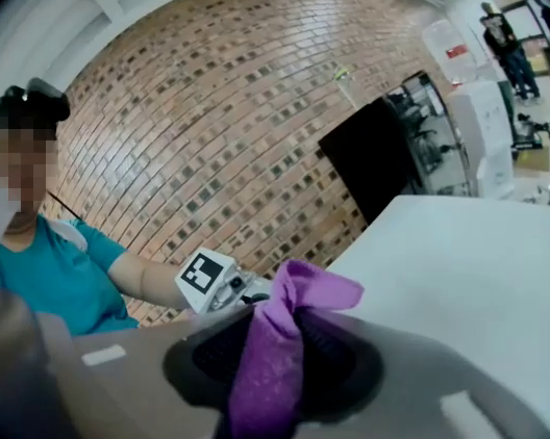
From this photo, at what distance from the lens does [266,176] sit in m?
0.68

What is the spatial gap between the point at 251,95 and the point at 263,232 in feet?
2.07

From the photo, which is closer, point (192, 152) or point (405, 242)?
point (405, 242)

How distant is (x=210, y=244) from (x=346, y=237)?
26.83 inches

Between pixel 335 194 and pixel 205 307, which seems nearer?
pixel 205 307

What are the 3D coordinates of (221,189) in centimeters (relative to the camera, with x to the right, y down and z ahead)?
(-22.9, -12.9, 65.3)

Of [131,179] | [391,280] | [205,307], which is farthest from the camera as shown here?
[131,179]

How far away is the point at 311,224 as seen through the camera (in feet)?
2.45

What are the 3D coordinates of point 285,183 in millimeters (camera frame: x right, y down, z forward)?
(49, -161, 698)

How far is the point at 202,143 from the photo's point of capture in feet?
2.00

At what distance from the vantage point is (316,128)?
68.4 cm

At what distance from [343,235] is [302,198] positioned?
0.30 metres

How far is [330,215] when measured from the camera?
2.493 ft

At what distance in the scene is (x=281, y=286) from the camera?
0.344 ft

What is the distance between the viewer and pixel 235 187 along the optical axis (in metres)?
0.66

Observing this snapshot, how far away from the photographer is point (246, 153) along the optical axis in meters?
0.65

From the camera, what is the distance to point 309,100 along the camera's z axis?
65.7cm

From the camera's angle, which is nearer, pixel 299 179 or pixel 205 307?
pixel 205 307

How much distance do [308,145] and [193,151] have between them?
0.51 metres

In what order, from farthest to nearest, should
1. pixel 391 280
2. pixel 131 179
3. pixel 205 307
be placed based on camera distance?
pixel 131 179 → pixel 391 280 → pixel 205 307

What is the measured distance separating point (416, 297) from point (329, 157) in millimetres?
646

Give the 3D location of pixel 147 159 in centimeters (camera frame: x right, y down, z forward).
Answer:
(-56.4, -27.5, 57.0)

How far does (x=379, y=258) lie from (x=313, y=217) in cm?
43.0
